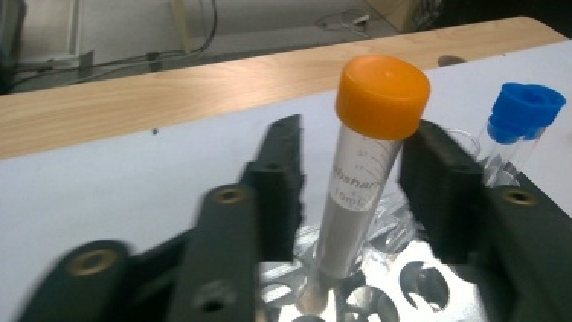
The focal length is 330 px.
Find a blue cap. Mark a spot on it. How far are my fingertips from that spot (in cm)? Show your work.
Where the fingertips would meet: at (348, 144), depth ≈ 11.2 cm
Blue cap: at (528, 104), depth ≈ 11.9 cm
Forward = object depth - fingertip depth = 11.9 - 11.2 = 0.7 cm
Right of the fingertips ≈ 6.6 cm
Down from the fingertips ≈ -1.4 cm
Straight-line distance = √(forward² + right² + down²) = √(0.7² + 6.6² + (-1.4)²) = 6.8 cm
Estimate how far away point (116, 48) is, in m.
1.46
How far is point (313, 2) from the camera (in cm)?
200.4
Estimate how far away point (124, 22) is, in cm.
162.3
